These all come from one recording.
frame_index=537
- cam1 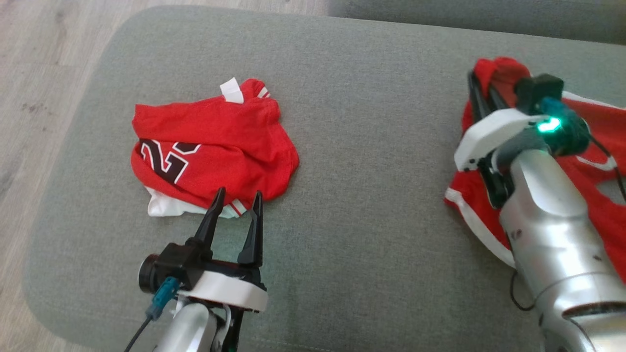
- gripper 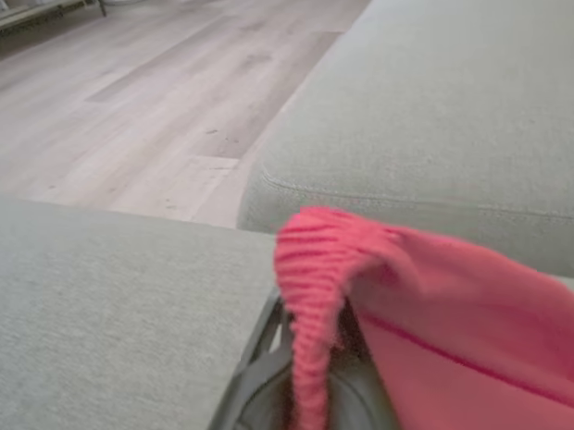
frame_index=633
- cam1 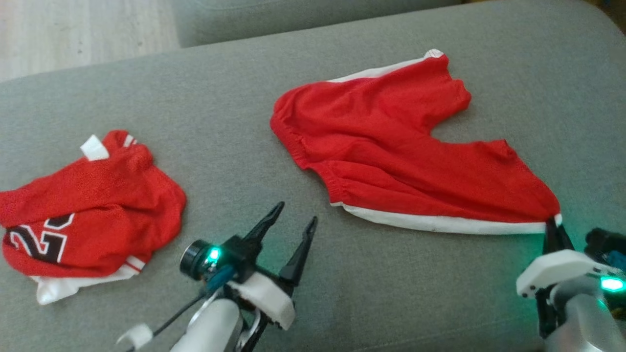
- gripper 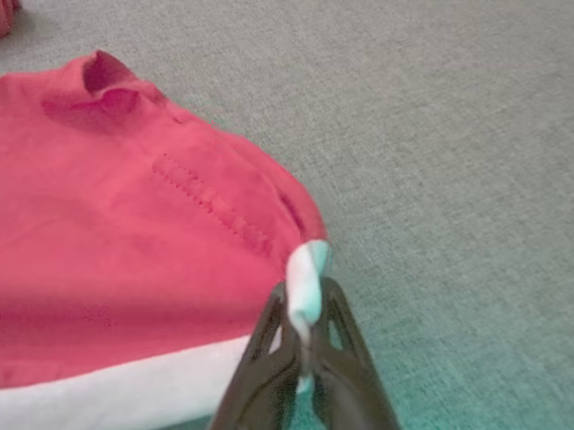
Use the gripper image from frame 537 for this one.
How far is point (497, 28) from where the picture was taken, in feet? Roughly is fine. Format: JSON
{"value_ft": 2}
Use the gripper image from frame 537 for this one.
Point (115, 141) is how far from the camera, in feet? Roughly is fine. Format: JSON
{"value_ft": 5}
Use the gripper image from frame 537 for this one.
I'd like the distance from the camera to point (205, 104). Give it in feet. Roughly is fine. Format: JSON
{"value_ft": 5}
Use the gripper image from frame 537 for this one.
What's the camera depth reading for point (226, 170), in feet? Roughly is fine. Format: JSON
{"value_ft": 4}
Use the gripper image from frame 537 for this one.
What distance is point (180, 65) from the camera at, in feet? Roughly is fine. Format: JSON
{"value_ft": 6}
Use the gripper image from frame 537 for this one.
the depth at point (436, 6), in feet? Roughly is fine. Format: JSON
{"value_ft": 3}
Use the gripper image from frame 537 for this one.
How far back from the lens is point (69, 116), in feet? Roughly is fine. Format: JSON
{"value_ft": 5}
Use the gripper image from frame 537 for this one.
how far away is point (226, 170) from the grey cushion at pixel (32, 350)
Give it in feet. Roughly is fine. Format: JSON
{"value_ft": 3}
